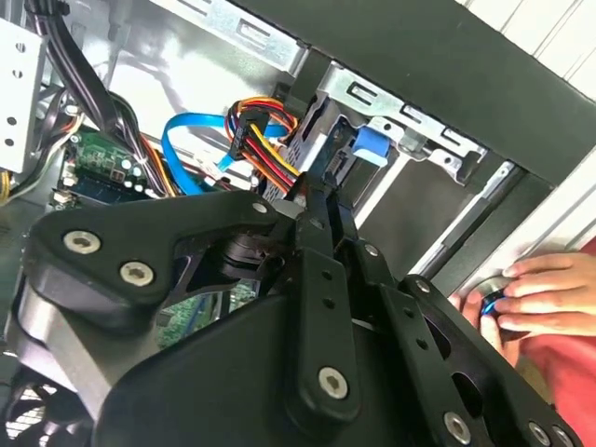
How far is the point at (223, 36) from me, looking through this camera? (Unit: cm) Answer in a sentence.
Answer: Looking through the camera, the point at (223, 36) is about 13.1 cm away.
Is the point at (147, 317) further away from the camera than the point at (593, 317)? Yes or no?
Answer: No
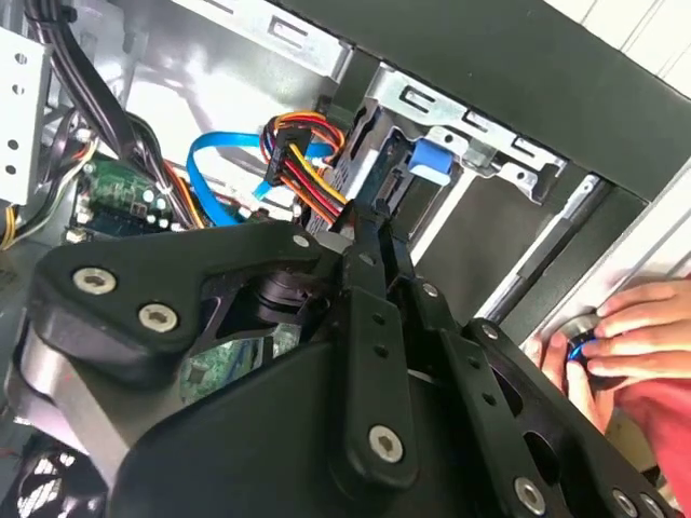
How far is the point at (451, 103) from me, looking through this camera? (Unit: cm) Answer in a sentence.
Answer: Looking through the camera, the point at (451, 103) is about 14.5 cm away.
Is the point at (374, 31) further away from the camera than the point at (404, 175)? Yes or no?
Answer: No
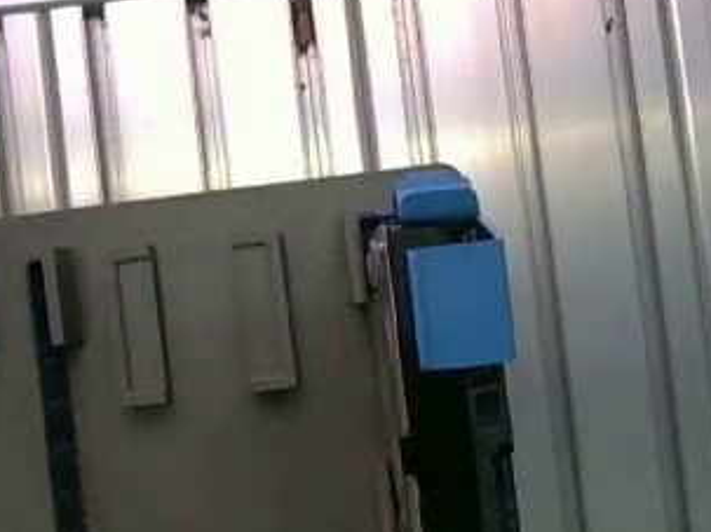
How far is the point at (299, 476) from me, looking through this camera? (Unit: cm) Answer in a sentence.
Answer: Looking through the camera, the point at (299, 476) is about 34.7 cm away.
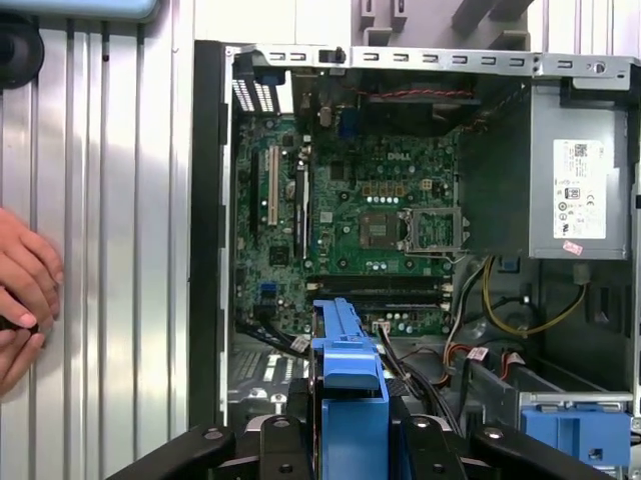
How far is the point at (99, 240) from me, looking through this camera? (Unit: cm) Answer in a sentence.
Answer: Looking through the camera, the point at (99, 240) is about 45.8 cm away.
